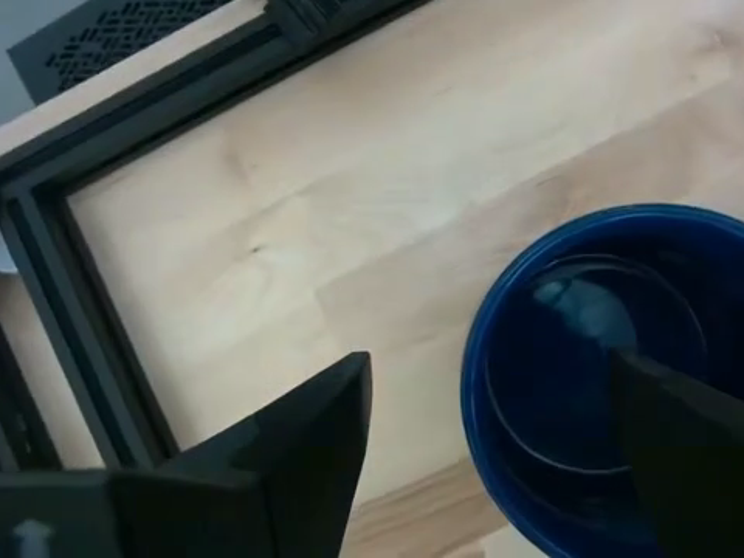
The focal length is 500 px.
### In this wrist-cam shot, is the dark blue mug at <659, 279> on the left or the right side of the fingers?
My answer: right.

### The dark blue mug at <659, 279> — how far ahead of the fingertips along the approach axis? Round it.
I'd say 0.10 m.

